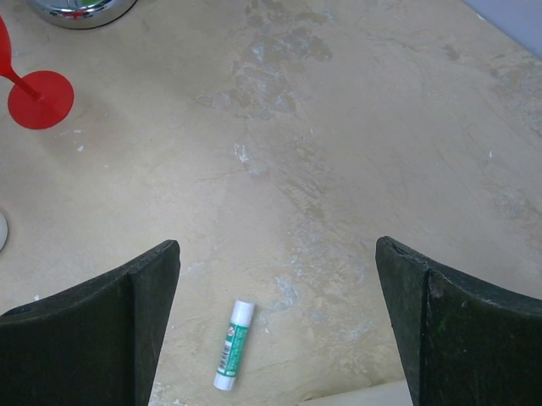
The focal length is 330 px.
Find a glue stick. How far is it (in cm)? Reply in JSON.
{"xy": [243, 310], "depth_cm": 32.2}
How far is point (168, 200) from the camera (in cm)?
36.3
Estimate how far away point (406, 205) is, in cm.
36.6
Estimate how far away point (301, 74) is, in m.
0.397
